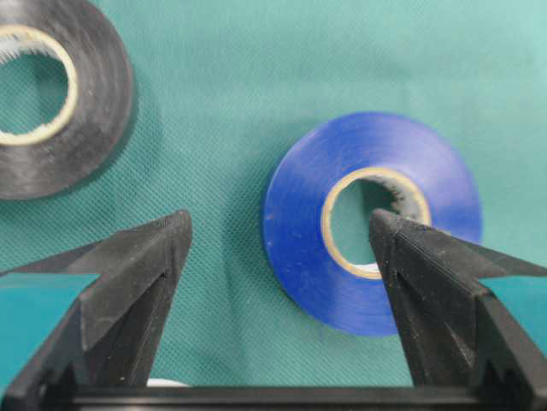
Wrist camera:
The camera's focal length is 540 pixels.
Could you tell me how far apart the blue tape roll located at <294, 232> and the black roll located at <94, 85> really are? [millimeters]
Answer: approx. 78 millimeters
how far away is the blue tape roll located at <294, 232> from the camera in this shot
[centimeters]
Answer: approx. 17.5 centimeters
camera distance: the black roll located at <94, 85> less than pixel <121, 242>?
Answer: no
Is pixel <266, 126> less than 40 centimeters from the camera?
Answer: yes
